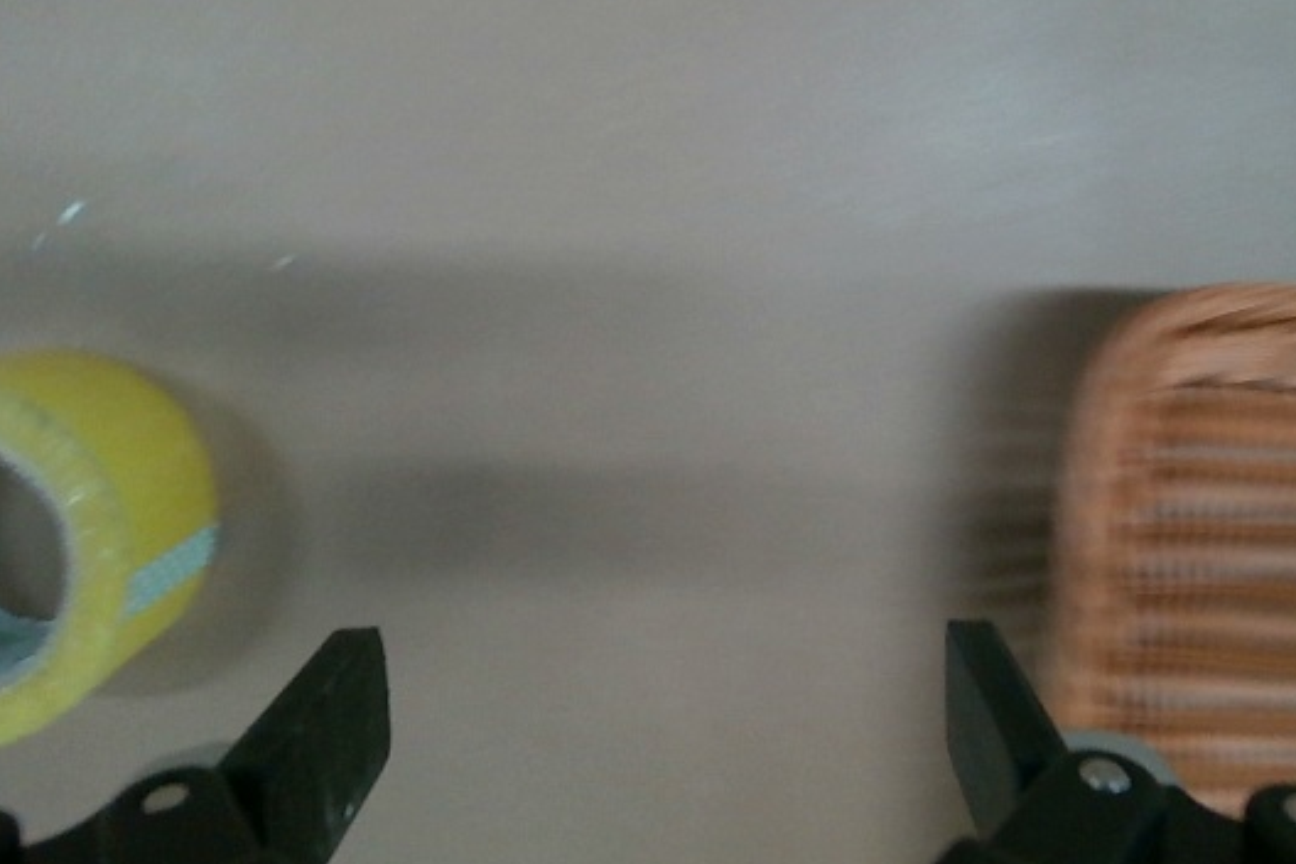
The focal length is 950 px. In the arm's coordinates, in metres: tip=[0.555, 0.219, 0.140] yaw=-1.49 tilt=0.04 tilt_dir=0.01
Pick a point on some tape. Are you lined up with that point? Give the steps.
Tape: pixel (82, 428)
Going straight down, the gripper lands at: (691, 449)
Error right in the image ≈ -0.166 m
Error up in the image ≈ 0.018 m
Image right, in the arm's axes = (cos(yaw), sin(yaw)) = (cos(-1.49), sin(-1.49)) = (0.081, -0.997)
Image up, in the arm's axes = (-sin(yaw), cos(yaw)) = (0.997, 0.081)
Move = error right × image right + error up × image up = -0.166 × (0.081, -0.997) + 0.018 × (0.997, 0.081) = (0.004, 0.167) m
Target = tip + move = (0.555, 0.219) + (0.004, 0.167) = (0.559, 0.386) m
Distance to move = √(0.004² + 0.167²) = 0.167 m
Lined up (within 0.02 m)? 0.167 ≥ 0.02, so no
